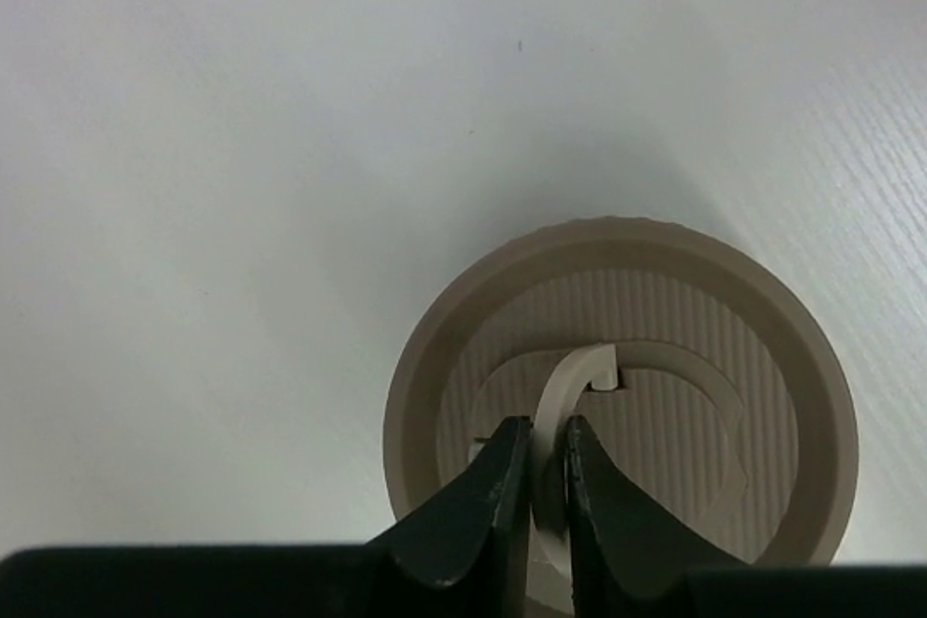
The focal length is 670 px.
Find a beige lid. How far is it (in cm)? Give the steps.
Position in the image: (749, 461)
Edges: (404, 352), (851, 411)
Apparent size = sqrt((851 - 404)^2 + (411 - 352)^2) = 451 px
Actual size ≈ 10.7 cm
Distance = focal length * actual size / apparent size = 670 * 10.7 / 451 = 15.9 cm
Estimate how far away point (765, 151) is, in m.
0.204
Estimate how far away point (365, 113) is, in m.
0.215
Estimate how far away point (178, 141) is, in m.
0.223
